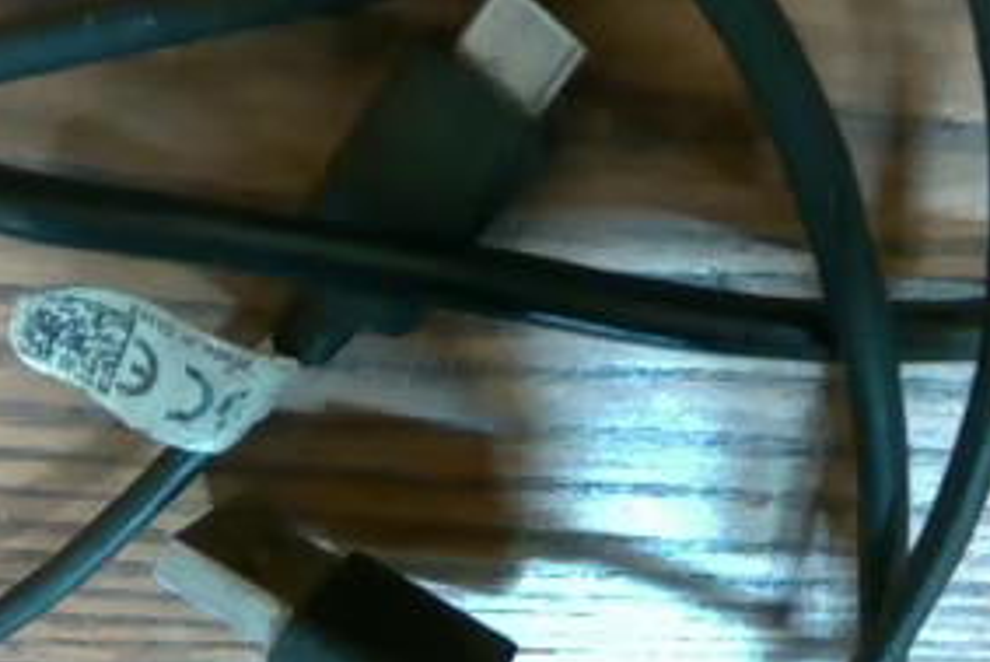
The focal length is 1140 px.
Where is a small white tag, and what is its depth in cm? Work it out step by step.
Location: (190, 387)
Opposite edges: (16, 314), (261, 417)
Size in pixels = √((261 − 16)² + (417 − 314)²) = 266 px
Physical size ≈ 1.9 cm
Distance = focal length × physical size / size in pixels = 1140 × 1.9 / 266 = 8.1 cm
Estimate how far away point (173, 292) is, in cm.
9.4
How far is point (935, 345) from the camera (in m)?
0.09
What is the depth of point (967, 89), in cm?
8.6
